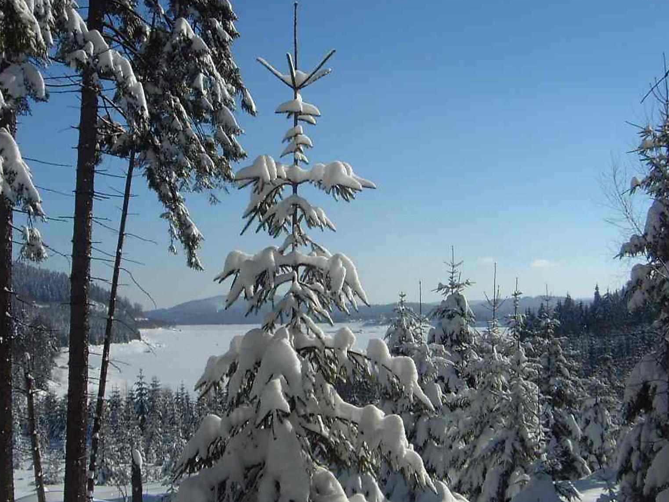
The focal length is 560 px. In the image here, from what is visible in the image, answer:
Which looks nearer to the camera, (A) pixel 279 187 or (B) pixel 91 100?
(A) pixel 279 187

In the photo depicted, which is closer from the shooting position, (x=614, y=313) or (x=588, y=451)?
(x=588, y=451)

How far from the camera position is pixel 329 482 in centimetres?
407

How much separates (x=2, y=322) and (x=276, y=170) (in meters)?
5.99

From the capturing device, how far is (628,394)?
9830 millimetres

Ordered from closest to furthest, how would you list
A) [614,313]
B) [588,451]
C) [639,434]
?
[639,434] → [588,451] → [614,313]

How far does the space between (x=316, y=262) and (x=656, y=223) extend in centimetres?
985

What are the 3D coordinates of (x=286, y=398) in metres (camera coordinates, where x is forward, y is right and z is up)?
(3.86, -0.33, -1.02)

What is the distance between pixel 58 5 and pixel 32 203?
2559mm

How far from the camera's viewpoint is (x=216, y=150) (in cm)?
1062

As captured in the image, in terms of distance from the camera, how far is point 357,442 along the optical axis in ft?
14.1

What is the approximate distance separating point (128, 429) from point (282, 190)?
58.1m

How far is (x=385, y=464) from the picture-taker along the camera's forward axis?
5.05 meters

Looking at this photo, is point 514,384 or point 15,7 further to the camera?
point 514,384

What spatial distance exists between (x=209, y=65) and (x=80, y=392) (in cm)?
568

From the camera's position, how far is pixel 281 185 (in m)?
4.52

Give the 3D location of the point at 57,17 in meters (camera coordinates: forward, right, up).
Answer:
(7.56, -3.72, 3.13)

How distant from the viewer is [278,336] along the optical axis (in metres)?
4.09

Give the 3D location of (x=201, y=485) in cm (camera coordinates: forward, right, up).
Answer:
(402, -96, -169)

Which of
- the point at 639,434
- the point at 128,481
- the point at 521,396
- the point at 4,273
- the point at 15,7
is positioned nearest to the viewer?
the point at 15,7

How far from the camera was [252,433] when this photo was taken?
421cm

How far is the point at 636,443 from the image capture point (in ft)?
34.0

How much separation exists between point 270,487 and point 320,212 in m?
2.08
